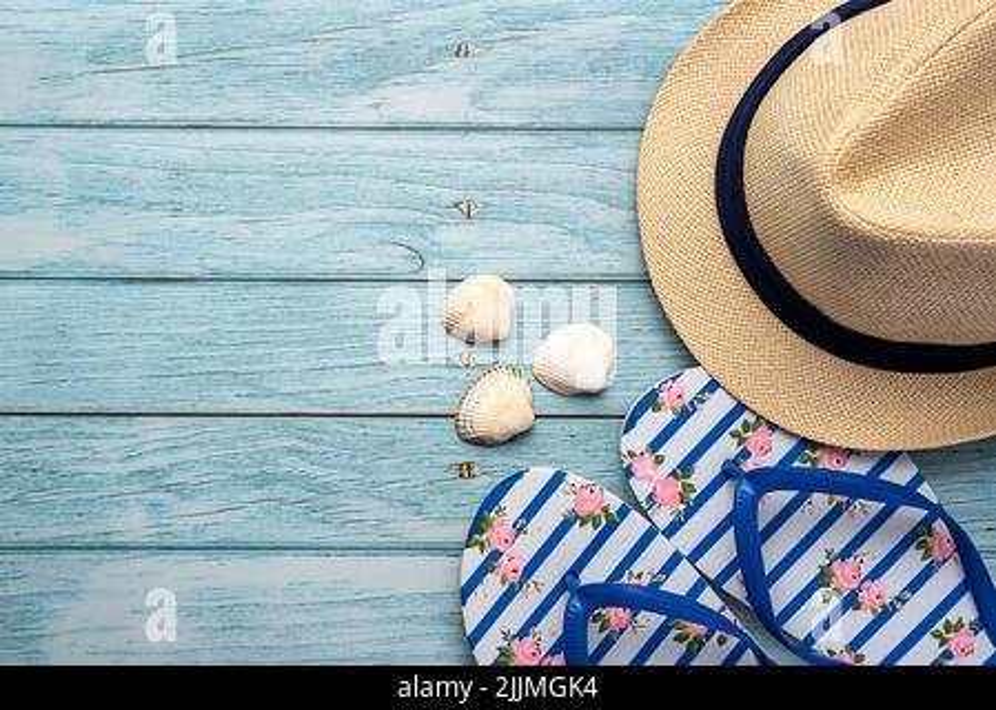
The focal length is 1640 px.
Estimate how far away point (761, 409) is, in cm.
78.9
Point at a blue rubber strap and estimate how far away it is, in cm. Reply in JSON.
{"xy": [637, 604], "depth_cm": 77.7}
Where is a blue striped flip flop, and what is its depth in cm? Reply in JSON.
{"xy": [586, 584], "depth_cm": 79.3}
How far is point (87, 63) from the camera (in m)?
0.821
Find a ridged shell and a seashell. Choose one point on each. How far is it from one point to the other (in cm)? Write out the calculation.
Ridged shell: at (575, 360), depth ≈ 79.9 cm
Seashell: at (495, 407), depth ≈ 79.7 cm
Offset across the image ≈ 4.5 cm
Depth offset = 79.9 − 79.7 = 0.2 cm
Straight-line distance = √(offset across the image² + depth offset²) = √(4.5² + 0.2²) = 4.5 cm
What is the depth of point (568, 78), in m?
0.821
